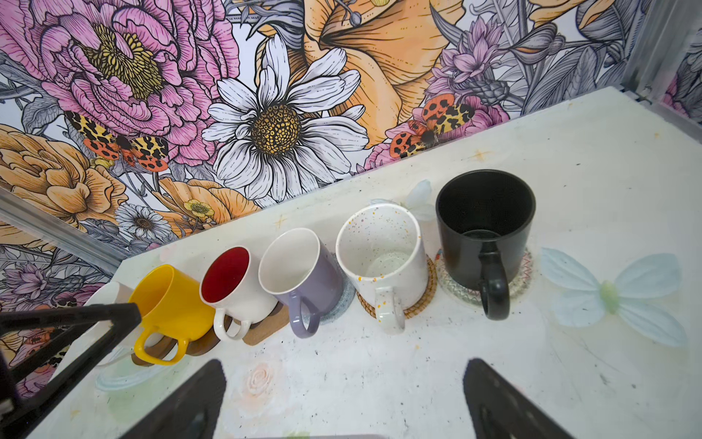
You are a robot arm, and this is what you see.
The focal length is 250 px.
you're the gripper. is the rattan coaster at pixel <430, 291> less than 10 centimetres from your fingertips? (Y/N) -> N
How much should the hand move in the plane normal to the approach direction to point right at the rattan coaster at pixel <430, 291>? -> right by 10.8 centimetres, down by 10.8 centimetres
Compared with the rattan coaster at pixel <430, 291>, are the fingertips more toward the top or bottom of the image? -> bottom
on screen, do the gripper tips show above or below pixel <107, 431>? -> above
